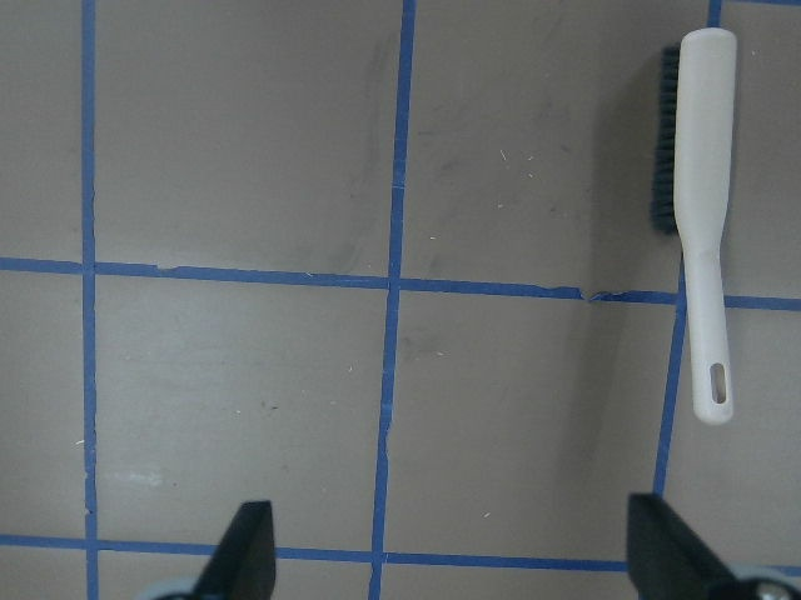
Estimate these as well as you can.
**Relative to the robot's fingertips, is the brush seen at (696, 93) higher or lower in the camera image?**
higher

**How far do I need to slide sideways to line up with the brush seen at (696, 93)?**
right: 18.9 centimeters

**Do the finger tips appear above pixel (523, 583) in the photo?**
yes

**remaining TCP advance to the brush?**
roughly 26.3 centimeters

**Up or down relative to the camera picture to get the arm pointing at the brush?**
up

